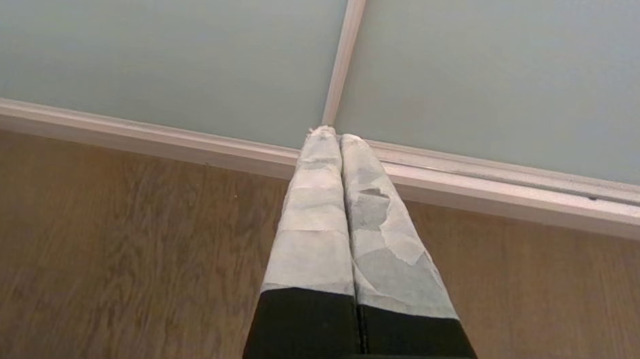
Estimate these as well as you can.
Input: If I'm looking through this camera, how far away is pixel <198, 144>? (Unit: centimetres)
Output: Roughly 71 cm.
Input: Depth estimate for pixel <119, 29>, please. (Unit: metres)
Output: About 0.50 m from the camera.
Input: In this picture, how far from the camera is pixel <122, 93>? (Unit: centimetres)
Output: The depth is 62 cm.
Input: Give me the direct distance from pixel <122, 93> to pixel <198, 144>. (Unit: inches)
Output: Best guess: 6 in.
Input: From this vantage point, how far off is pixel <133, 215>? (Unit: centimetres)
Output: Close to 70 cm.
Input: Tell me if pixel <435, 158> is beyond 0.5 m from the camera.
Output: Yep.
